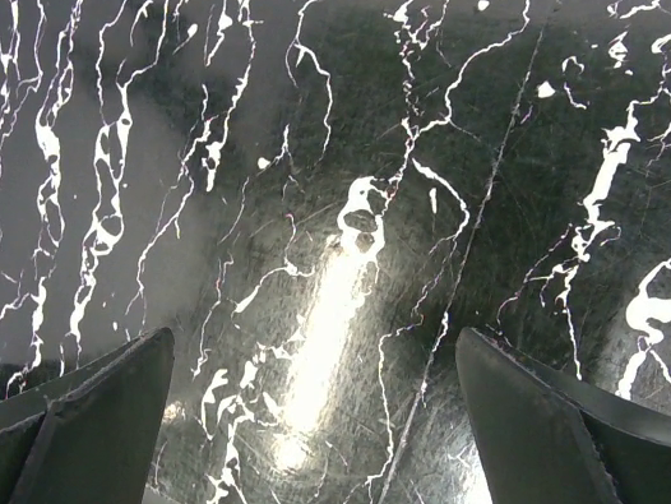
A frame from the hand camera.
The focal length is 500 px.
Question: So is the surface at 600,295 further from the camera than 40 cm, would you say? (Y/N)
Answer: N.

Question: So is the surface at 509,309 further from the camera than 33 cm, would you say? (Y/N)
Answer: N.

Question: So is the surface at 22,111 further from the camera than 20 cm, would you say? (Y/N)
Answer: Y.

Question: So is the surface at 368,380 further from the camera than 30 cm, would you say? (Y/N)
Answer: N.

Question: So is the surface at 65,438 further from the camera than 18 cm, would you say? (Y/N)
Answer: N.

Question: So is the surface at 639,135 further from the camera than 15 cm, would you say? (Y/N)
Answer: Y.

